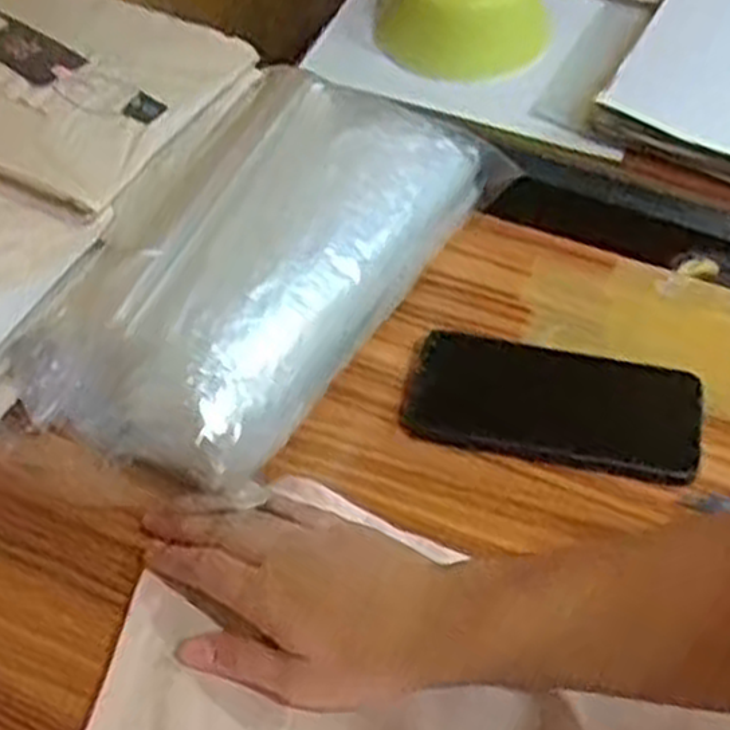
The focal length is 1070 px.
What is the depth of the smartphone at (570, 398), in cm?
63.1
